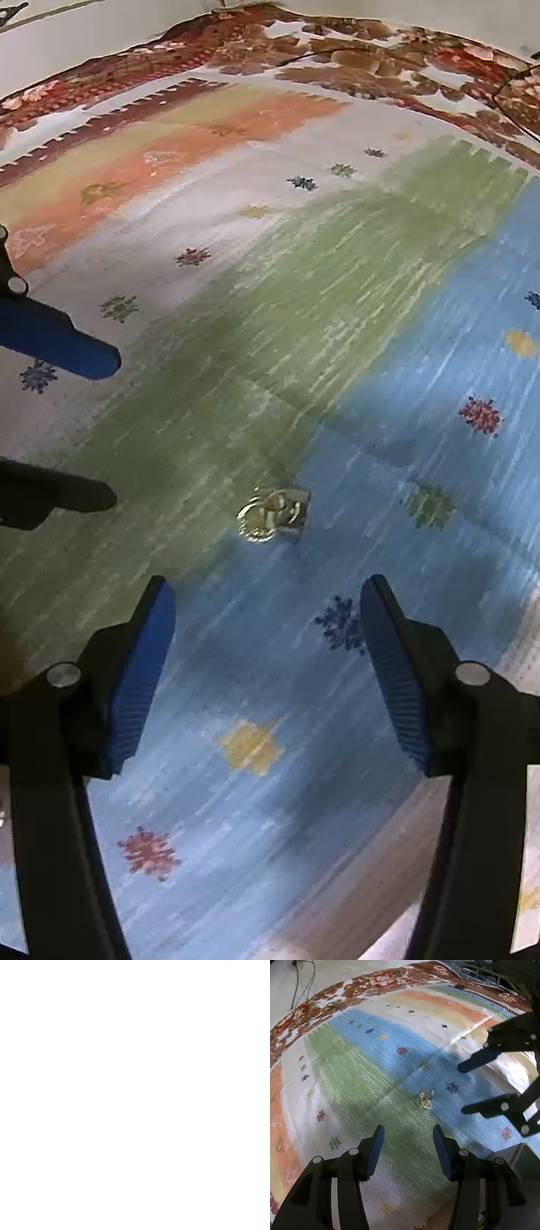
> how far is the point at [477, 1048] from the point at [515, 1076] in real life
[cm] Roughly is fine.
11
> what depth is the jewelry near [424, 1099] at
[cm] Roughly is fine.
18
> Estimate the distance from the camera to the point at [304, 1060]. [cm] Roughly is fine.
26
> What's the distance from my viewpoint to the point at [442, 1062]? [cm] Roughly is fine.
22
> Need depth of the point at [515, 1076] from the camera. [cm] Roughly is fine.
19
